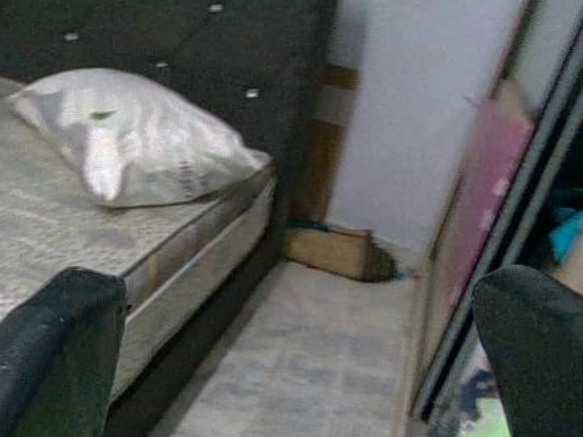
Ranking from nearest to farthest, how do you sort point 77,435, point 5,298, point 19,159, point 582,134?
point 77,435 → point 5,298 → point 582,134 → point 19,159

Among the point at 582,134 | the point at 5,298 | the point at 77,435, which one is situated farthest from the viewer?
the point at 582,134

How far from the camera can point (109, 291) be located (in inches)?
3.49

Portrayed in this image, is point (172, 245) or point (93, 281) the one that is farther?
point (172, 245)

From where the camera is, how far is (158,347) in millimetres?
897

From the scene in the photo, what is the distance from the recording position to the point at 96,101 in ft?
3.527

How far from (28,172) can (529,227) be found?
91.6cm

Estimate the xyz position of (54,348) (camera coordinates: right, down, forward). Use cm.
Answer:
(-3.1, 1.7, 6.7)

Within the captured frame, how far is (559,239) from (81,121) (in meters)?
0.898

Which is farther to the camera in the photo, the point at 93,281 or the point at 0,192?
the point at 0,192

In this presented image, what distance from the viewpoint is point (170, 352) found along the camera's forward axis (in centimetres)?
97.9

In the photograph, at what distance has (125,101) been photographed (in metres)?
1.073

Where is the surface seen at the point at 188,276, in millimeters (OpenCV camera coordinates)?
(-187, 105, 955)

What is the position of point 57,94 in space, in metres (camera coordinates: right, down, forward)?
(-0.508, -0.268, 1.149)

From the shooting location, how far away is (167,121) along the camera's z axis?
41.04 inches

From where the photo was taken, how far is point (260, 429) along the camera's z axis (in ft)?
3.420

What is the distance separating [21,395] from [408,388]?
1.190 metres

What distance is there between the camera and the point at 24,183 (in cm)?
97.8

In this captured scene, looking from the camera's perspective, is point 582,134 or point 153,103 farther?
point 153,103

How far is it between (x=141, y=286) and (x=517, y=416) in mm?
786

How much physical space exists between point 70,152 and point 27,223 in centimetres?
24.2

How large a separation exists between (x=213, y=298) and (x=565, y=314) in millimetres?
1104

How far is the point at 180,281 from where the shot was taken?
36.59 inches
